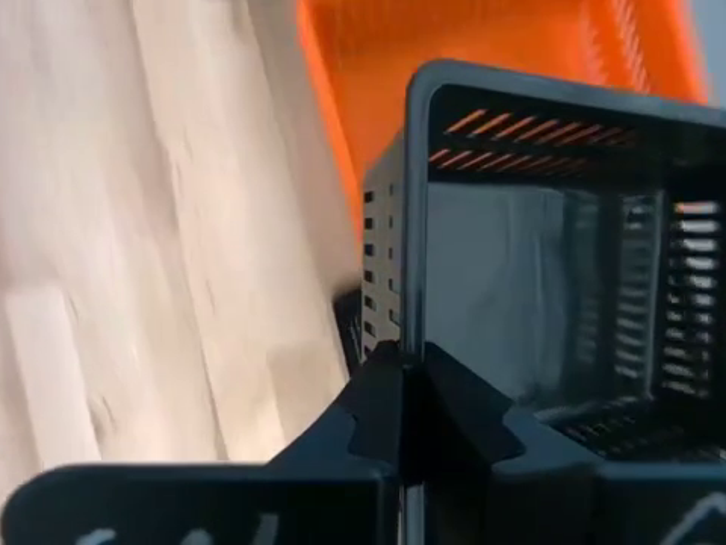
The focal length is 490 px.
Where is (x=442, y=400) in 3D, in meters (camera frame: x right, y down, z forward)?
(0.013, 0.021, 0.079)

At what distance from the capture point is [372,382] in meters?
0.083

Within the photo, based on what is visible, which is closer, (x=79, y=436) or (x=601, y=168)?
(x=601, y=168)

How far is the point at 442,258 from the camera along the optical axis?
0.176 meters

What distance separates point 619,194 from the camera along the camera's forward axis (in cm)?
19.9

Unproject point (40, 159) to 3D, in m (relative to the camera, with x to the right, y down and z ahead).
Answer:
(-0.241, -0.084, 0.366)

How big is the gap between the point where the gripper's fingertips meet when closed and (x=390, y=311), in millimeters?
12

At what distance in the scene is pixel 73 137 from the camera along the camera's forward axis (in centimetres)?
36.8

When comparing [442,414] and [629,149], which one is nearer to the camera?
[442,414]

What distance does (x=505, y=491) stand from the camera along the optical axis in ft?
0.189

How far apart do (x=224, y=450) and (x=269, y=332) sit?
10.0 centimetres

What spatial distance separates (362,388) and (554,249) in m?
0.136

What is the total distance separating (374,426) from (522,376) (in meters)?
0.133

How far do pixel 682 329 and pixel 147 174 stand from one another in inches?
14.08

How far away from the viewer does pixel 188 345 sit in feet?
1.260

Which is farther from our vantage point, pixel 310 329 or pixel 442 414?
pixel 310 329

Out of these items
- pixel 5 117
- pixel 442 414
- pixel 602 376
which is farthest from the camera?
pixel 5 117

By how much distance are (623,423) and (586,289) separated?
2.07 inches

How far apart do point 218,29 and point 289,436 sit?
0.326 m

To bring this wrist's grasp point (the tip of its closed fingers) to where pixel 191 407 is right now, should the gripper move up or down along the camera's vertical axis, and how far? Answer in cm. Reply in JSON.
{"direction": "down", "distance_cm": 8.7}

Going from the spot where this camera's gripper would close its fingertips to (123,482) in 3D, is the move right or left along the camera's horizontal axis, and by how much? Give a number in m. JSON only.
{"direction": "left", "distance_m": 0.028}

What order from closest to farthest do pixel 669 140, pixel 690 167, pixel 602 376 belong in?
pixel 669 140 < pixel 690 167 < pixel 602 376

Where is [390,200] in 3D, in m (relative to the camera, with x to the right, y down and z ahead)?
(0.006, -0.016, 0.112)

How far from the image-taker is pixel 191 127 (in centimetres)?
37.9

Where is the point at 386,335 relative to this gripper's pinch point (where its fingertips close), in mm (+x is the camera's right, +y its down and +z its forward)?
(-5, -4, 8)

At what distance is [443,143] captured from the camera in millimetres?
142

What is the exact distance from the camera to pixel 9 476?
0.368m
